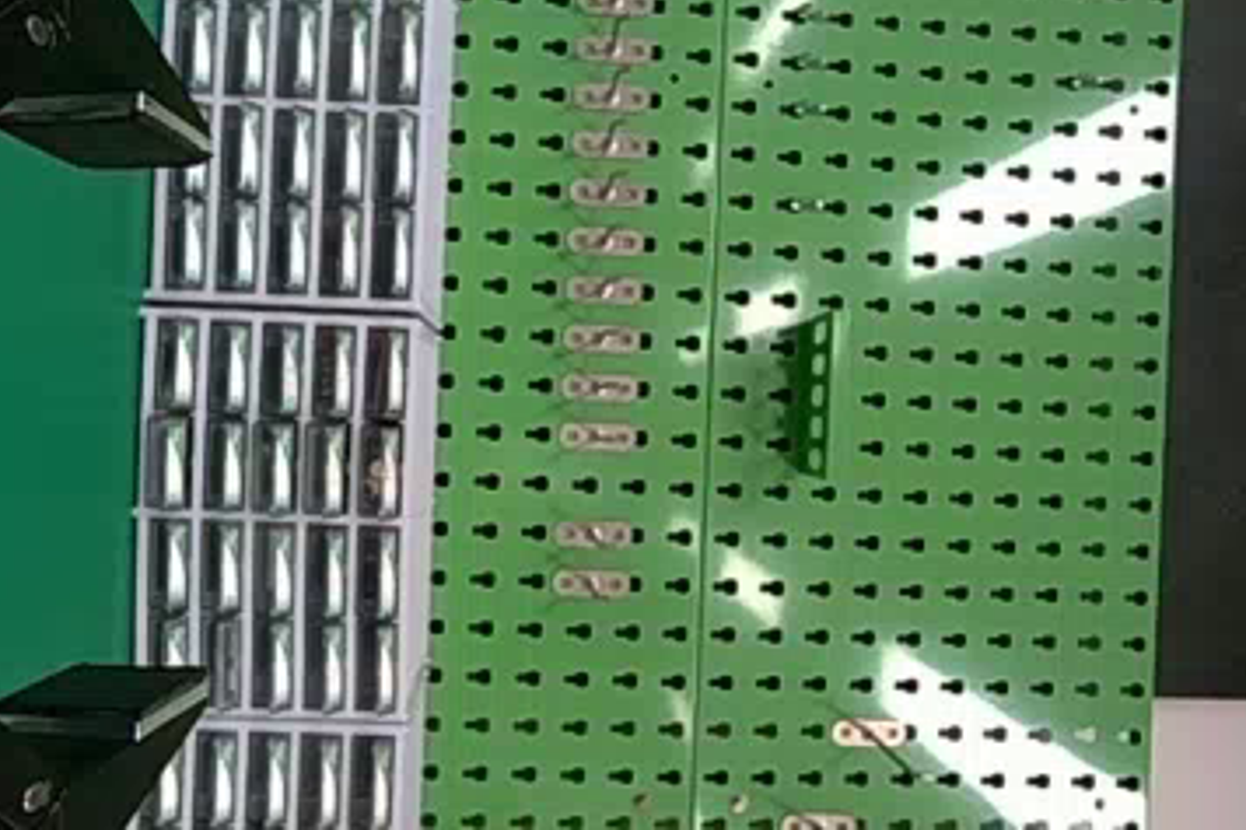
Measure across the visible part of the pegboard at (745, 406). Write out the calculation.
Real size: about 75.7 cm
Opposite edges: (447, 395), (1161, 422)
Size in the image = sqrt((1161 - 447)^2 + (422 - 395)^2) = 715 px
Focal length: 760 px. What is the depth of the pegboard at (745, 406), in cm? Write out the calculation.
Distance = focal length * real size / size in the image = 760 * 75.7 / 715 = 80.5 cm
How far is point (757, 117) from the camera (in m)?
0.783
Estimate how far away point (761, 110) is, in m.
0.783
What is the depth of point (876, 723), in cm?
78.6
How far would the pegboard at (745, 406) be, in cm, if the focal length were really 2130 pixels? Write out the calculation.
Distance = focal length * real size / size in the image = 2130 * 75.7 / 715 = 225.5 cm
